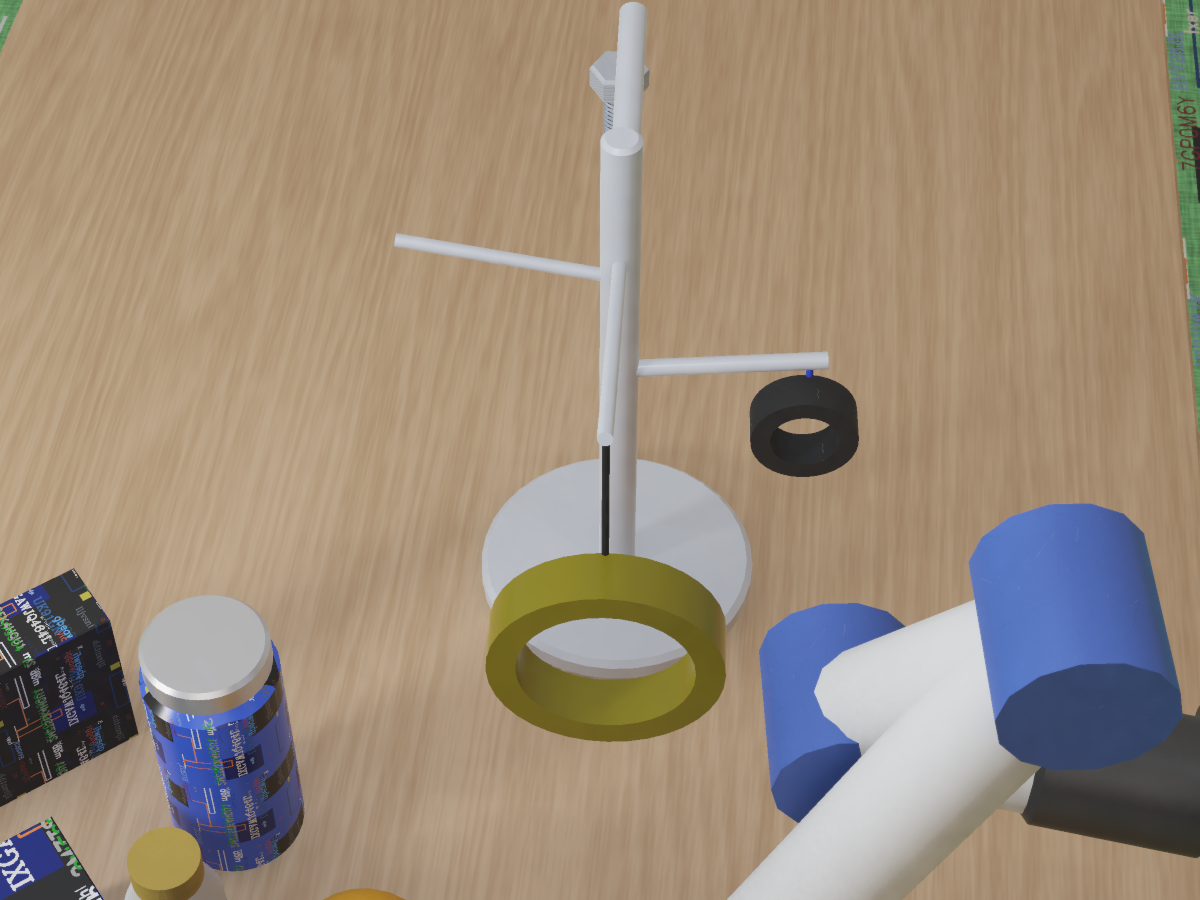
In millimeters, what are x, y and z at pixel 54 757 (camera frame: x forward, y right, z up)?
(1111, -256, -144)

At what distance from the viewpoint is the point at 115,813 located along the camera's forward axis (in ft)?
3.640

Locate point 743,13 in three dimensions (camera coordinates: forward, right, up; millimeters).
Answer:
(1506, 91, 278)

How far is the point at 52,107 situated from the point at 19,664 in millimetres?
501

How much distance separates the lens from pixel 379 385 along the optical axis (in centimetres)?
129.1

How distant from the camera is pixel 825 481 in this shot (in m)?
1.246

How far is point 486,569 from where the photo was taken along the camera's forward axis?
119.0cm

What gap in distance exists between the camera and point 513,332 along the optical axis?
1.318 metres

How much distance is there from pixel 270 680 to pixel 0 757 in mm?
160

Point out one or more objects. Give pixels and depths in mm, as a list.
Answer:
- jar (222, 730): 1000 mm

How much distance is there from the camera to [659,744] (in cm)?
113.6

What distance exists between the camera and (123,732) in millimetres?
1130

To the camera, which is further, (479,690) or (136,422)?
(136,422)

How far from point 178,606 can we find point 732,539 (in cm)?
31.1

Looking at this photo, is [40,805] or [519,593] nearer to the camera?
[519,593]

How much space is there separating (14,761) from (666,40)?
643 mm

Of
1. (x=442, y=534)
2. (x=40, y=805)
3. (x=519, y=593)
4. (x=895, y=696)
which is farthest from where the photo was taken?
(x=442, y=534)

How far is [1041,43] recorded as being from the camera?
148.6cm
